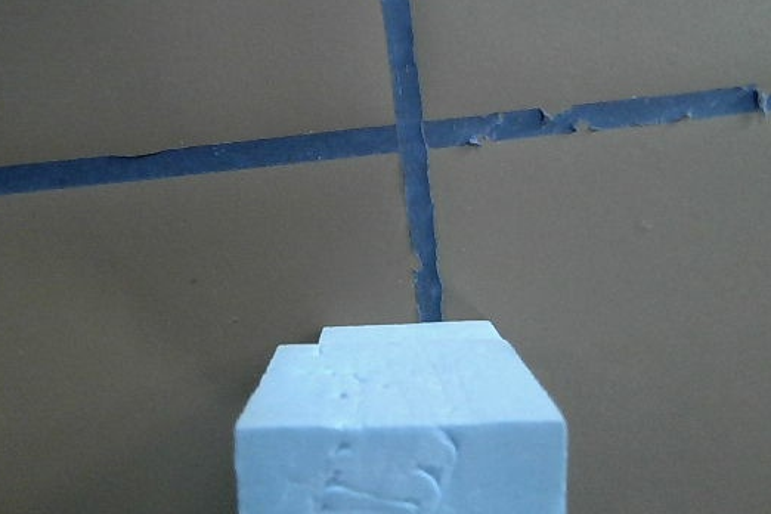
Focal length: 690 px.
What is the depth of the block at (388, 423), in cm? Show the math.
Actual size ≈ 7.3 cm
Edge pixels: (237, 423), (564, 423)
Size in pixels = 564 − 237 = 327 px
Distance = focal length × actual size ÷ size in pixels = 690 × 7.3 ÷ 327 = 15.4 cm
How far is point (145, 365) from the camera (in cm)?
24.1
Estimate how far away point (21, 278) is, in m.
0.239
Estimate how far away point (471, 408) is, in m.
0.160
